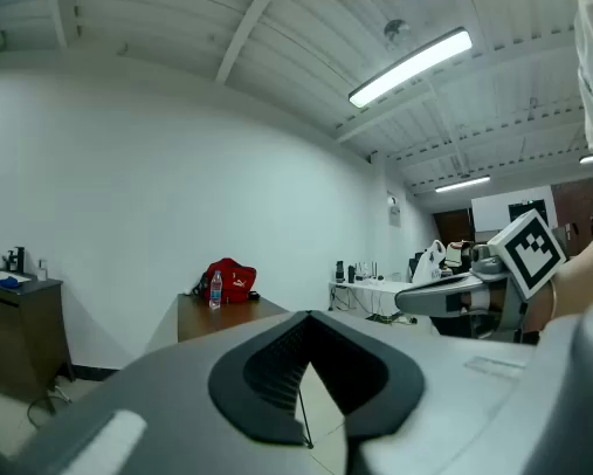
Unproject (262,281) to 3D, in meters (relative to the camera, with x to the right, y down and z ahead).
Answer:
(-0.293, 0.381, 1.497)

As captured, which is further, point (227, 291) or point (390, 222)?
point (390, 222)

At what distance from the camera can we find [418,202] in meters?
3.879

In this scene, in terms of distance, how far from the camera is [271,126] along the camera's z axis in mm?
1636

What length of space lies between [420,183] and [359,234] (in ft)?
9.198

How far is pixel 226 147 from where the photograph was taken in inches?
53.52

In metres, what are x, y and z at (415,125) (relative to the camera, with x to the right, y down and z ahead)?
(1.667, -1.556, 1.911)

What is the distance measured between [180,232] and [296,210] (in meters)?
1.059

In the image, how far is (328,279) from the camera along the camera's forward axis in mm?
1946

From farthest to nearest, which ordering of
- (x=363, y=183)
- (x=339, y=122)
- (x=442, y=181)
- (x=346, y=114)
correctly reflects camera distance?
(x=442, y=181), (x=363, y=183), (x=339, y=122), (x=346, y=114)

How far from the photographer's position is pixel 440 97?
1.154 metres

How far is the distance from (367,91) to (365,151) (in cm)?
161.9

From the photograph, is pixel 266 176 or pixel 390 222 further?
pixel 390 222

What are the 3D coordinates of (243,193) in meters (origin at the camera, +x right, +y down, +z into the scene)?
(-0.449, -0.371, 1.443)

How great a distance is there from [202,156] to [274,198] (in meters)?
0.717

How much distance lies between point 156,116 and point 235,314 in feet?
5.168

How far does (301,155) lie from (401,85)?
137.8 cm

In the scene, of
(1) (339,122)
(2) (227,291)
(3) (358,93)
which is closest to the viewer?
(2) (227,291)

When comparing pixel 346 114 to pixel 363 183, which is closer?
pixel 346 114

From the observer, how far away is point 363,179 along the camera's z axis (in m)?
2.533

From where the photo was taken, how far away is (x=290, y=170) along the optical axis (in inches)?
68.65

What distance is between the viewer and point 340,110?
1.851 metres

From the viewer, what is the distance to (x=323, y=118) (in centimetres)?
202.0
